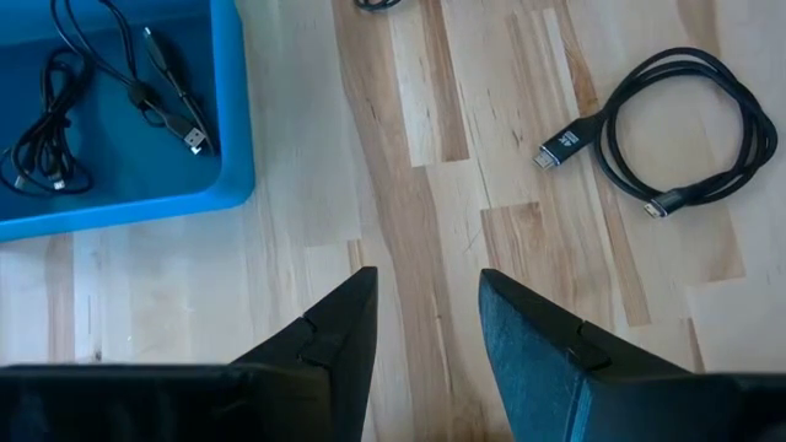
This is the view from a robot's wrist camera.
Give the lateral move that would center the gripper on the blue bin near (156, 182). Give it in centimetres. In the left-right direction, the blue bin near (156, 182) is displaced from the claw by 19.7 centimetres to the left.
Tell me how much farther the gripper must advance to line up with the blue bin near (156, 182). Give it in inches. The blue bin near (156, 182) lies ahead of the gripper tips, along the gripper axis, by 8.0 inches.
